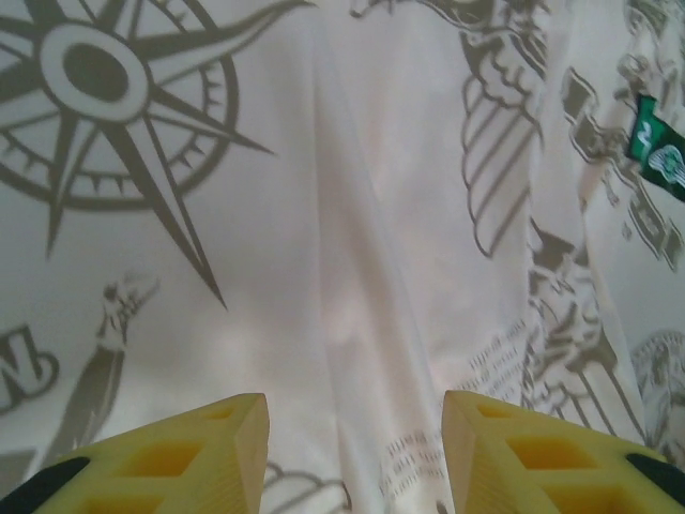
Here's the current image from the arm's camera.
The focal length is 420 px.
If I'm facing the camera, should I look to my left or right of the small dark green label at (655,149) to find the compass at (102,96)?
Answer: Right
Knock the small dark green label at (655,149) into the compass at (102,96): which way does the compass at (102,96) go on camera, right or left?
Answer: Left
